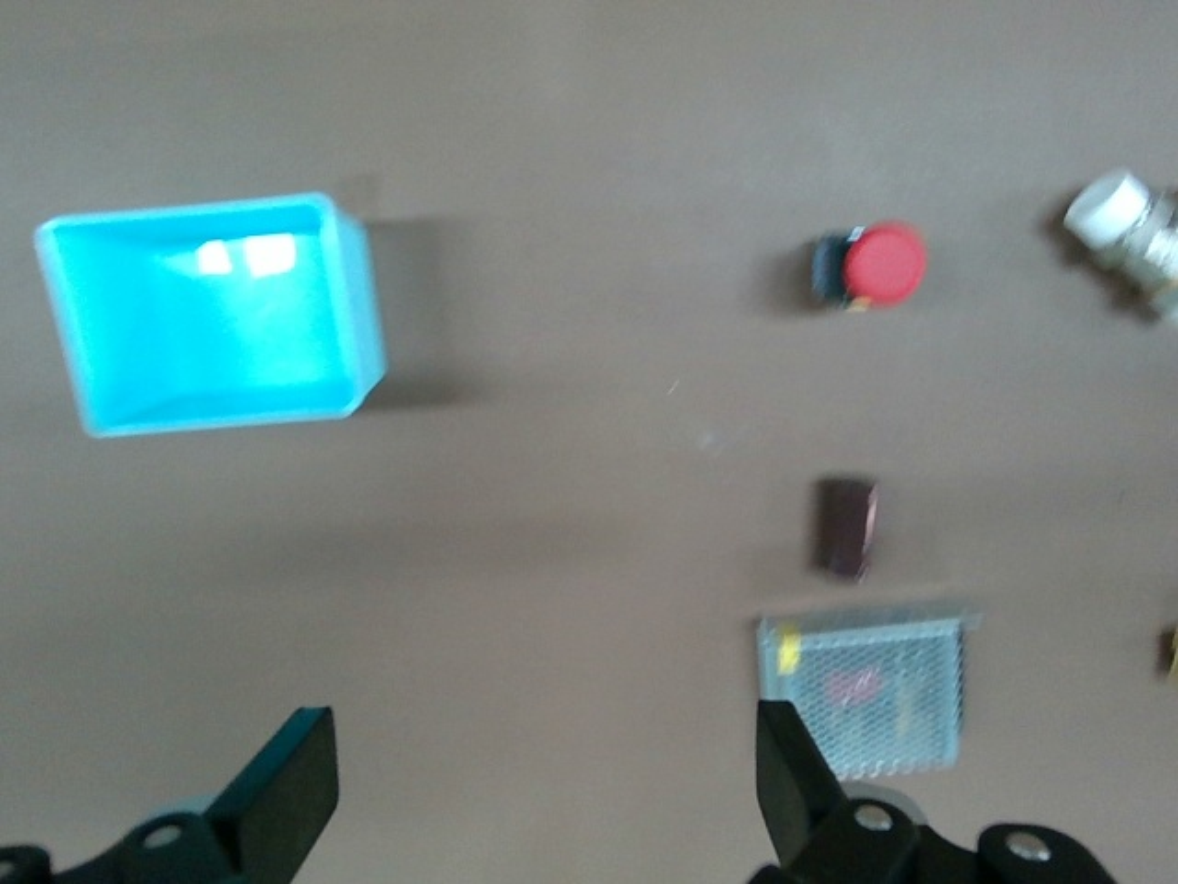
I'm wondering whether the red button @ [886, 262] is less wide than 9 centimetres. Write 1 for yes and 0 for no.
1

Could you estimate how far the red button @ [886, 262] is from the camera in centimetres?
Maybe 34.4 centimetres.

